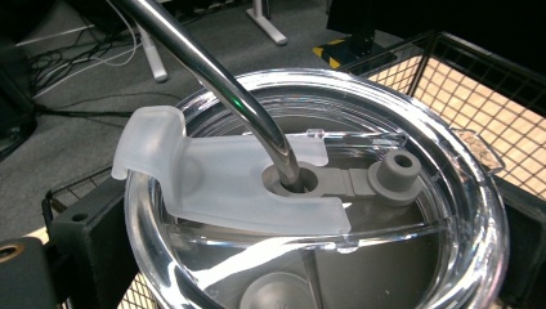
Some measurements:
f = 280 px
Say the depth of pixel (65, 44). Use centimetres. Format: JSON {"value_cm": 178}
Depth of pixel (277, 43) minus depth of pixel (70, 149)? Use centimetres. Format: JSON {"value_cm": 49}
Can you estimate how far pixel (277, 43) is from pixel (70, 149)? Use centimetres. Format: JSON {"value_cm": 125}
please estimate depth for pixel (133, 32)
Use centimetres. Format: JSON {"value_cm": 173}
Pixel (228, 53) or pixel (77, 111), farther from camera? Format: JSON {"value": "pixel (228, 53)"}
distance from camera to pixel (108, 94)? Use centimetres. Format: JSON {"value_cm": 148}
